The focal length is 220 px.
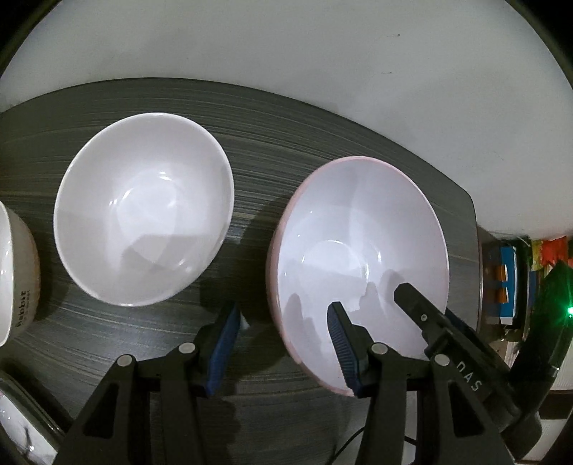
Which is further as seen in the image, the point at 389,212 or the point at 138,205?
the point at 389,212

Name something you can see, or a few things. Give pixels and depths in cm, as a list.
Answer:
- smaller white bowl (143, 211): 13.0 cm
- large pink-rimmed bowl (358, 261): 17.3 cm
- dark striped table (258, 150): 18.0 cm

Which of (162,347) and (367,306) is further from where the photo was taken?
(367,306)

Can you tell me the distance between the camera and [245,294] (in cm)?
15.9

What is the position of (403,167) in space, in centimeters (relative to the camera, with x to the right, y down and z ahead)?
(15.7, -10.3, 24.7)

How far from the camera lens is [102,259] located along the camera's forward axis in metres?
0.109

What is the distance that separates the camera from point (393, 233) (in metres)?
0.166

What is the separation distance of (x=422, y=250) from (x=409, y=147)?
0.584 ft

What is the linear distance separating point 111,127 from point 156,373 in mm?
126

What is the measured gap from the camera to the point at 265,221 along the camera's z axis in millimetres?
172

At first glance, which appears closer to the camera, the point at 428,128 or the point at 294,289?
the point at 294,289

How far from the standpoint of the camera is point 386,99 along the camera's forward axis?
17.8cm

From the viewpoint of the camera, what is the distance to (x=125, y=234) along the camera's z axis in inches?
4.92

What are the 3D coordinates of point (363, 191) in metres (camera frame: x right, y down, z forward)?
(0.057, -0.039, 0.150)

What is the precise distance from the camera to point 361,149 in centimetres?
22.4

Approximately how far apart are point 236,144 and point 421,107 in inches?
8.02

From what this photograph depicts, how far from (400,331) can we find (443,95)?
0.788 ft

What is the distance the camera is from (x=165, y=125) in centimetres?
10.1
